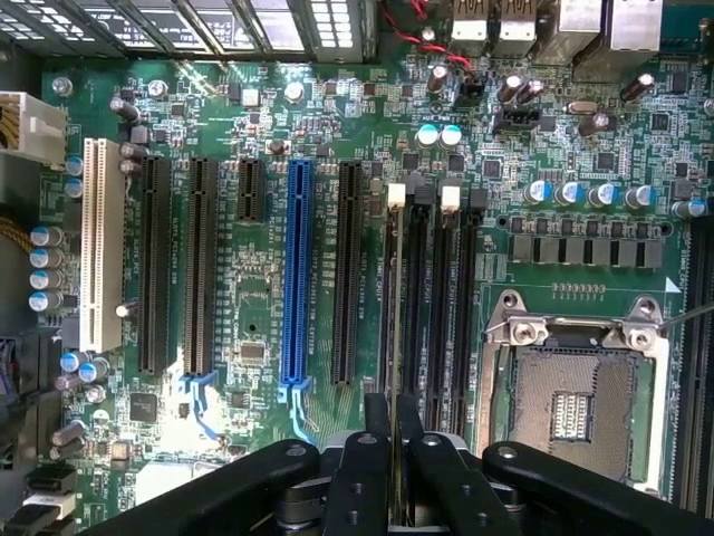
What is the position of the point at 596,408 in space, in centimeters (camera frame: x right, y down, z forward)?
(9.9, 5.6, 18.0)

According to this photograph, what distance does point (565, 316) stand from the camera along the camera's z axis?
0.180 meters

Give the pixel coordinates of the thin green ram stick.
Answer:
[393, 323]

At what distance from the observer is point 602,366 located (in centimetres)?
17.9

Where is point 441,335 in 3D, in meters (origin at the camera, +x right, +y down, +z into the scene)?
(0.035, 0.026, 0.181)

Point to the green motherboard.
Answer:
[256, 323]

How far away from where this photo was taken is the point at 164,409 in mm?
191

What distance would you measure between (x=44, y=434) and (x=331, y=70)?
7.67 inches

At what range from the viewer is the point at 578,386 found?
0.591ft

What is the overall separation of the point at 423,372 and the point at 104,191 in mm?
149

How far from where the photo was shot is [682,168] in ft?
0.579

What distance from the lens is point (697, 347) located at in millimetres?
177

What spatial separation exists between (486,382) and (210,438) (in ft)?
0.397

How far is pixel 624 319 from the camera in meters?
0.179

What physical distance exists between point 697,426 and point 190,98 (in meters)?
0.252

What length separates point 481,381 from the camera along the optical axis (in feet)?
0.598
